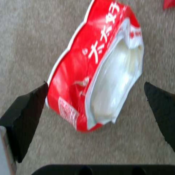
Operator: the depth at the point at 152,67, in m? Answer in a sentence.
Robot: In camera coordinates, the point at 152,67 has a depth of 0.171 meters.
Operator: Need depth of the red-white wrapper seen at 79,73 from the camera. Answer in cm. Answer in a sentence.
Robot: Along the camera's viewing axis, the red-white wrapper seen at 79,73 is 16.2 centimeters out.
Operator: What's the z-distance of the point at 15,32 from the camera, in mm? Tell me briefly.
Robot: The point at 15,32 is at a depth of 261 millimeters.
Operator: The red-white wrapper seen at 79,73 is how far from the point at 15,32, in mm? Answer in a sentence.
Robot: Measured point to point, the point at 15,32 and the red-white wrapper seen at 79,73 are 195 millimeters apart.
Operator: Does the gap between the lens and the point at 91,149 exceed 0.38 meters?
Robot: nope
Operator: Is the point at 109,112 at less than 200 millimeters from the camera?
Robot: yep
